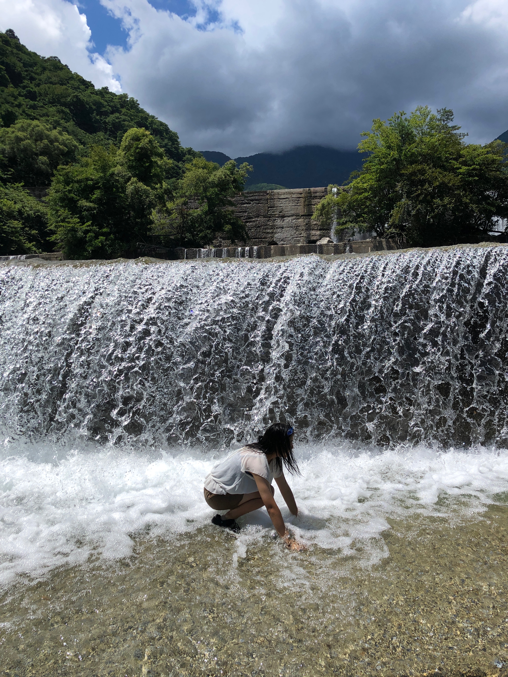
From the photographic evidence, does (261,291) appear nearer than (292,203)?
Yes

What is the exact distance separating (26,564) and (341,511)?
195 cm

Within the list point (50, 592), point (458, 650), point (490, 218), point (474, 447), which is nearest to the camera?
point (458, 650)

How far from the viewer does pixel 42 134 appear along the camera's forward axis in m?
22.2

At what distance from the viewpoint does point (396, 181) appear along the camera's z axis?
9.72 m

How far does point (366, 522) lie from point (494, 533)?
0.74 m

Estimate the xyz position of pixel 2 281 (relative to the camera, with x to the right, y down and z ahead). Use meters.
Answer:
(-3.30, -0.75, 5.00)

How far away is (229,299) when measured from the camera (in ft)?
14.1

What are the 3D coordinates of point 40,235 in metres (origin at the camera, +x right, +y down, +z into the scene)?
(-8.14, -3.93, 14.48)

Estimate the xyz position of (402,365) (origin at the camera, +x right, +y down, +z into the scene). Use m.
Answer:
(1.56, 0.29, 3.98)

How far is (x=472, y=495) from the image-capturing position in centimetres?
286

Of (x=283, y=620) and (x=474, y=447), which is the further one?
(x=474, y=447)

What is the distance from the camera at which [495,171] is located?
28.2ft

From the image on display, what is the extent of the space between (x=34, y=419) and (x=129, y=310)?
1570 mm

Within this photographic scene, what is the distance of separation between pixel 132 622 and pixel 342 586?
969 mm

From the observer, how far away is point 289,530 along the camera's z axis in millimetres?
2344

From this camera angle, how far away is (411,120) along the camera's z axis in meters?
10.1

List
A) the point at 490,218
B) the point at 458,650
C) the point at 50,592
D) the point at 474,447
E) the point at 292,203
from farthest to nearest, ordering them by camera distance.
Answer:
the point at 292,203 → the point at 490,218 → the point at 474,447 → the point at 50,592 → the point at 458,650

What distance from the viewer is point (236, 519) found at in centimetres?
247

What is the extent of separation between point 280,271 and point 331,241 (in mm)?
8308

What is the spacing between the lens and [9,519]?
8.57ft

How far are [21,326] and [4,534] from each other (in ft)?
9.05
